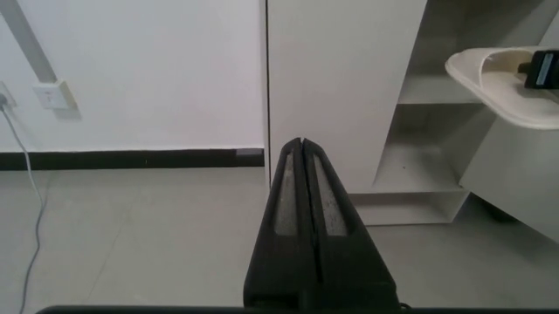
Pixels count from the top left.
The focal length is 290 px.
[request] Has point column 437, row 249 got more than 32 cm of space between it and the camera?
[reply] Yes.
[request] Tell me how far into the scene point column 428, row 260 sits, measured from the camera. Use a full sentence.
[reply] The distance between the lens and point column 428, row 260 is 59.6 cm.
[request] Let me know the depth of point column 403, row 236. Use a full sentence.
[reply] Point column 403, row 236 is at a depth of 63.6 cm.
